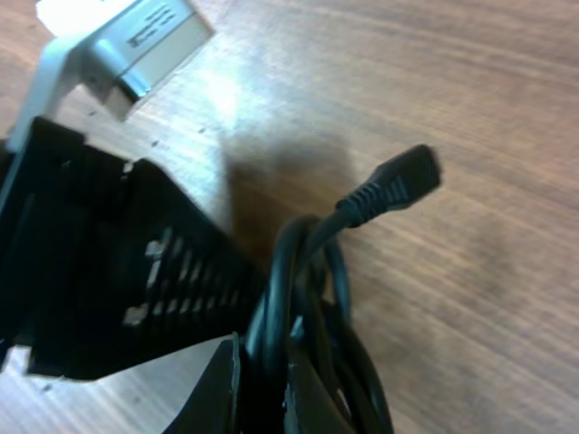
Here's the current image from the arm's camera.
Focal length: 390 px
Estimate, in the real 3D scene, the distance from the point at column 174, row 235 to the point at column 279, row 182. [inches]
Straight line: 3.7 inches.
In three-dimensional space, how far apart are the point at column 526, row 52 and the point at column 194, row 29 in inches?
Roughly 6.1 inches in a straight line.
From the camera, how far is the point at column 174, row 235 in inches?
It's roughly 4.9 inches from the lens.
